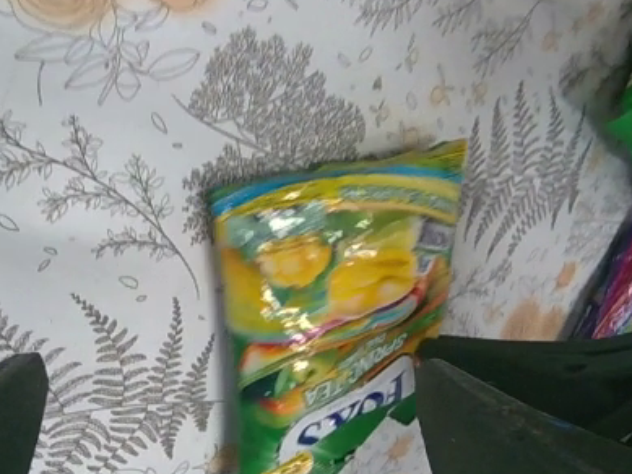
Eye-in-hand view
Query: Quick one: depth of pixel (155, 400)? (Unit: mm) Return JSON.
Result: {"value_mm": 257}
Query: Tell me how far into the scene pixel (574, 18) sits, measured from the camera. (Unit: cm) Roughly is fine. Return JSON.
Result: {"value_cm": 37}
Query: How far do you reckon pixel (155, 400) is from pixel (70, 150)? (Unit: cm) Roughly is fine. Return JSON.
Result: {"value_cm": 11}
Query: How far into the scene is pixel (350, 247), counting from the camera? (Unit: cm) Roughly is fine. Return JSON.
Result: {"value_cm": 27}
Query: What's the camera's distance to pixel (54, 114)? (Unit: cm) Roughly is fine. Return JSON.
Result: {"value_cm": 20}
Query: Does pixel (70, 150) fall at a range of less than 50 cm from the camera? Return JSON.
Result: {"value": true}
